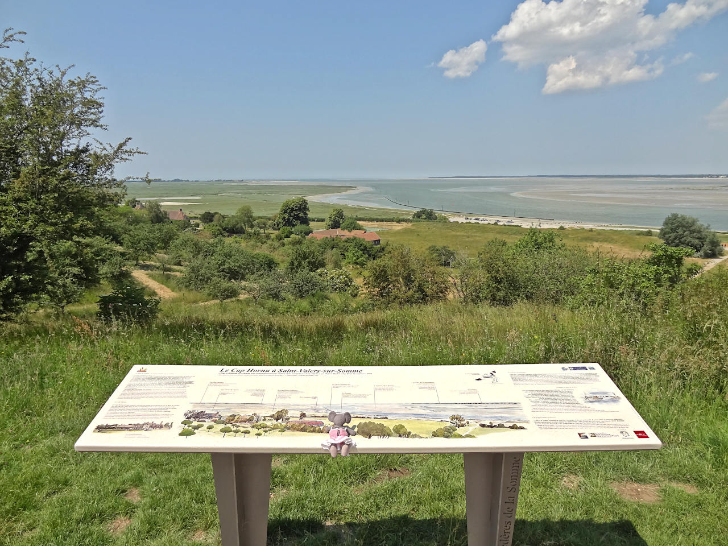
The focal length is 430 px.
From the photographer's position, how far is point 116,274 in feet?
38.3

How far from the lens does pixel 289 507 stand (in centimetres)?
254

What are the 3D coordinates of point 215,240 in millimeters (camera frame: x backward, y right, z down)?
(-70188, -24010, -5300)

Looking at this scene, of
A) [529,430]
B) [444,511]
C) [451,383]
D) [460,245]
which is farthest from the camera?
[460,245]

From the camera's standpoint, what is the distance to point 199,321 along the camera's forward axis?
5.84 m

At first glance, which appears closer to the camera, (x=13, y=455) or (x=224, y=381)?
(x=224, y=381)

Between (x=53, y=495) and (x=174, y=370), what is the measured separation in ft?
4.24

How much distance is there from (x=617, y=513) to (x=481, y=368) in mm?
1233

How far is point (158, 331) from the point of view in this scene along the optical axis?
198 inches

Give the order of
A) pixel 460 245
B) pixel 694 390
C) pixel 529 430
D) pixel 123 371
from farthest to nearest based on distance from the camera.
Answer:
pixel 460 245
pixel 123 371
pixel 694 390
pixel 529 430

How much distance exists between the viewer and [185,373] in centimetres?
218

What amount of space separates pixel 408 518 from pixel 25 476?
2.34 metres

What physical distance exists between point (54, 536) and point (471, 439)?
2.24 metres

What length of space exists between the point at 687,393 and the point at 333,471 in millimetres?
2717

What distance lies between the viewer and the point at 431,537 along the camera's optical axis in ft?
7.63

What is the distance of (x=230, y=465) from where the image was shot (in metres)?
1.87

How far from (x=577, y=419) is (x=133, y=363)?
13.1ft

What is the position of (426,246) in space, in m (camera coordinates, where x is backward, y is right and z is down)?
(-79.19, 11.49, -4.84)

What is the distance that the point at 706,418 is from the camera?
310 centimetres

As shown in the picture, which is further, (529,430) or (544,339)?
(544,339)

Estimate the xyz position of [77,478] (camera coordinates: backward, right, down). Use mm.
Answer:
(-2730, -1805, 1293)

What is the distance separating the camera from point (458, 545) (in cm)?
228

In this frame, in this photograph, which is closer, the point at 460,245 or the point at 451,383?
the point at 451,383
